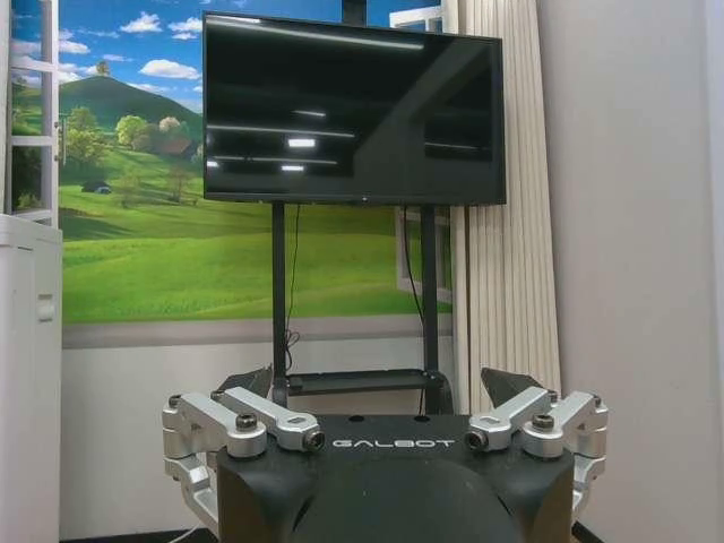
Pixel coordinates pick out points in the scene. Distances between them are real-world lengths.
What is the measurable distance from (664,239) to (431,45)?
89.1 centimetres

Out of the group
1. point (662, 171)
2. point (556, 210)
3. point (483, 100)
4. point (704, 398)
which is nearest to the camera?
point (704, 398)

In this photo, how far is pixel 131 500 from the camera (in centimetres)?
147.9

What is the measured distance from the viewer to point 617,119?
4.243 feet

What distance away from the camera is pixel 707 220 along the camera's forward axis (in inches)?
40.50

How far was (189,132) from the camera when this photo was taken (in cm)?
152.7

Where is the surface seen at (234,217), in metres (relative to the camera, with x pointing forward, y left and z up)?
(1.543, 0.422, 0.201)

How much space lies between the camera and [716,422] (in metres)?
1.010

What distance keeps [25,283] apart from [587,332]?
5.264 feet

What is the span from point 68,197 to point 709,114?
183.5 centimetres

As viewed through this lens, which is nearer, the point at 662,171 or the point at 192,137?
the point at 662,171

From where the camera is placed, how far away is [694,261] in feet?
3.486

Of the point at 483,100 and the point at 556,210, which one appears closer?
the point at 483,100

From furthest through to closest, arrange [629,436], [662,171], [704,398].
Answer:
1. [629,436]
2. [662,171]
3. [704,398]

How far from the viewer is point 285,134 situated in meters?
1.318

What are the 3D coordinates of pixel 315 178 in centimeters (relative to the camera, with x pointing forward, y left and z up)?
(133.5, 12.3, 29.3)

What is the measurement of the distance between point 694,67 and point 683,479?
1.013 metres

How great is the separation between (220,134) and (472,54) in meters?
0.841

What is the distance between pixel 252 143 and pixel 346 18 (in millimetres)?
660

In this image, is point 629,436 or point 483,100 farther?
point 483,100

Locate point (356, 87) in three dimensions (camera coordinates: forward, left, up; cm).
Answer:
(135.8, -0.3, 57.9)

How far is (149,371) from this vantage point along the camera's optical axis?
1.494m

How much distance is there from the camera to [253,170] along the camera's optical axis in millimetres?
1302
